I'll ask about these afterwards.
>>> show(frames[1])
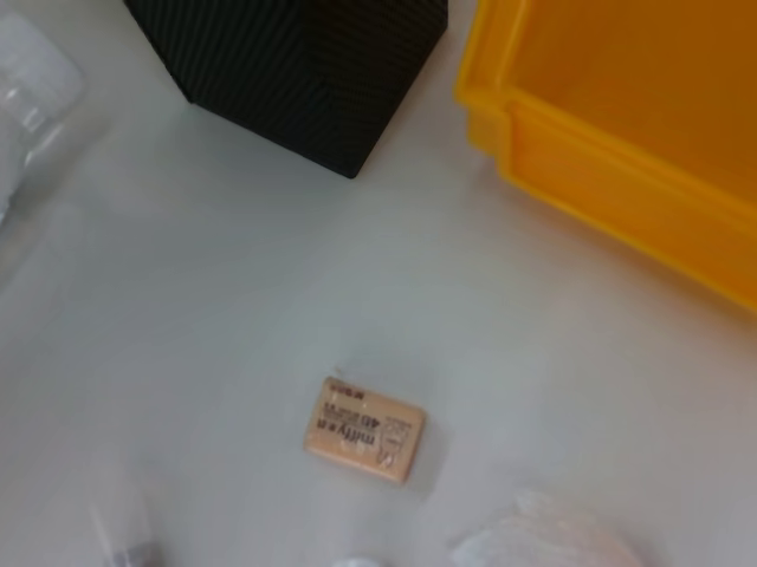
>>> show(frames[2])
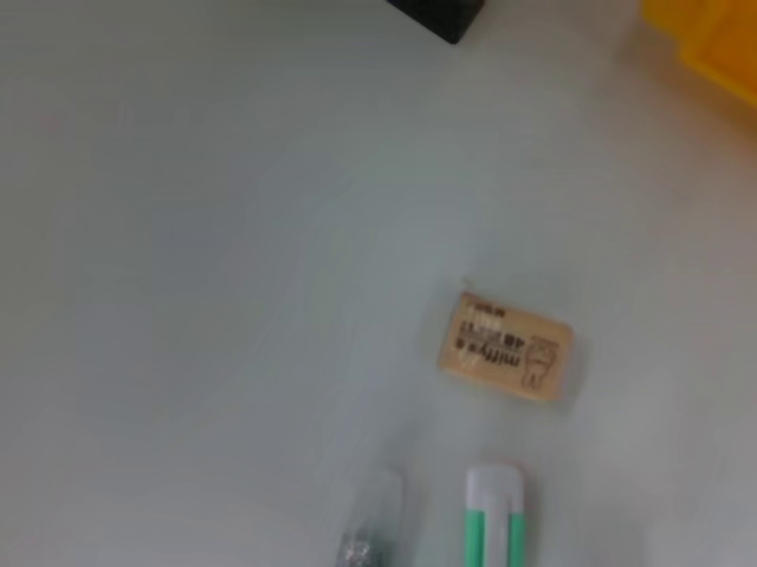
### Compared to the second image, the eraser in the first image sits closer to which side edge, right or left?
left

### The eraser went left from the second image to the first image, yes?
yes

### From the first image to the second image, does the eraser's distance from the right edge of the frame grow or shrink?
shrink

